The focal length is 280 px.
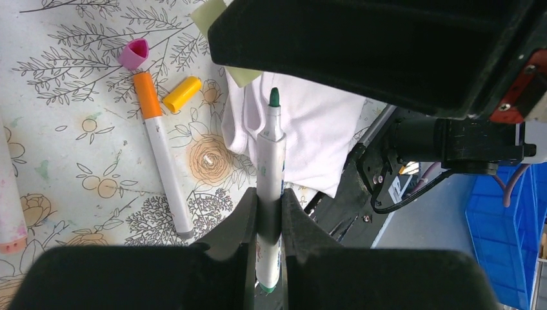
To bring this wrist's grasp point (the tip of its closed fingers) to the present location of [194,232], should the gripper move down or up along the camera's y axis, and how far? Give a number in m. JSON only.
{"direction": "down", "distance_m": 0.040}

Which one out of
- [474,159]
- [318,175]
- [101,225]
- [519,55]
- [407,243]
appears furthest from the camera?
[407,243]

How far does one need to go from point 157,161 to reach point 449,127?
1.068ft

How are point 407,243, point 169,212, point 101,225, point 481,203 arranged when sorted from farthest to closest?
point 481,203 → point 407,243 → point 169,212 → point 101,225

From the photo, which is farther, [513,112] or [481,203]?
[481,203]

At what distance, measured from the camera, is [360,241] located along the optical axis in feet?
1.18

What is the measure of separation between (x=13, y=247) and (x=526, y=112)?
0.22 meters

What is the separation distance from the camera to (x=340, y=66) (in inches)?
3.30

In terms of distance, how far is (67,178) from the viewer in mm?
168

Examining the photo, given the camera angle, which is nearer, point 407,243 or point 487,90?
point 487,90

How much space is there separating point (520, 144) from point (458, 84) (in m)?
0.29

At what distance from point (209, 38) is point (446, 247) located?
2.049 ft

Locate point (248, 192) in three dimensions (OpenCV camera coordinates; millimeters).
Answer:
(-13, 17, 134)

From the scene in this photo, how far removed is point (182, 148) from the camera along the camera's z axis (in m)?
0.21

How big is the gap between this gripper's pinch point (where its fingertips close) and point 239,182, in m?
0.10

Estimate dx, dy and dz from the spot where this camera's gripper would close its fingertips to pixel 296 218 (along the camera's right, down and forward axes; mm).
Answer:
(10, 2, -50)

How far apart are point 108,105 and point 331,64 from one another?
0.525ft

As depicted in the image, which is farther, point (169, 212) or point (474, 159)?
point (474, 159)

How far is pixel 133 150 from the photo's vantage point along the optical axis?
0.19 meters

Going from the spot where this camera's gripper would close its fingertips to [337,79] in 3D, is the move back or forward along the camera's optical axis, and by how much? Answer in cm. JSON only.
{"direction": "back", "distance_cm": 6.5}

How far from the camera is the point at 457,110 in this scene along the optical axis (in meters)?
0.07

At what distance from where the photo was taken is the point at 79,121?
0.17 m

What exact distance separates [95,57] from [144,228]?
11.9cm

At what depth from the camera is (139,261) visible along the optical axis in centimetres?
3.3

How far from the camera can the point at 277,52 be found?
0.09 meters

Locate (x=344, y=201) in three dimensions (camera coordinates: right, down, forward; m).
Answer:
(0.085, 0.053, 0.338)

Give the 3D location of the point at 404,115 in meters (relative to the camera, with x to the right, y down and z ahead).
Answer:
(0.193, -0.062, 0.412)
